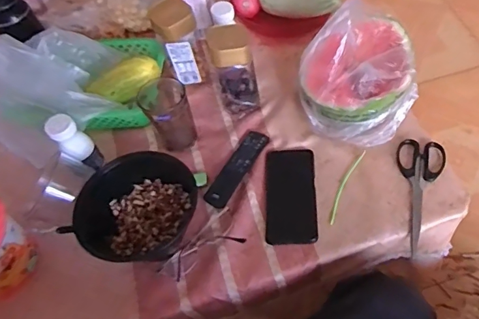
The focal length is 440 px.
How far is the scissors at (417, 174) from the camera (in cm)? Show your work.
Edges: (428, 141), (413, 261)
Actual size across the line of sight ≈ 18.3 cm
Size in the image = sqrt((428 - 413)^2 + (261 - 141)^2) = 121 px
Depth = focal length * actual size / size in the image = 440 * 18.3 / 121 = 66.5 cm
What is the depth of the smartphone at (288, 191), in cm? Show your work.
Edges: (288, 149), (291, 244)
Actual size across the line of sight ≈ 14.7 cm
Size in the image = sqrt((291 - 288)^2 + (244 - 149)^2) = 95 px
Depth = focal length * actual size / size in the image = 440 * 14.7 / 95 = 68.1 cm
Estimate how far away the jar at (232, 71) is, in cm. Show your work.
Edges: (223, 25), (245, 115)
Actual size across the line of sight ≈ 15.6 cm
Size in the image = sqrt((245 - 223)^2 + (115 - 25)^2) = 93 px
Depth = focal length * actual size / size in the image = 440 * 15.6 / 93 = 73.8 cm
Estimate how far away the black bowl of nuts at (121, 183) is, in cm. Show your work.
Edges: (74, 205), (196, 205)
Actual size across the line of sight ≈ 17.7 cm
Size in the image = 196 - 74 = 122 px
Depth = focal length * actual size / size in the image = 440 * 17.7 / 122 = 63.8 cm
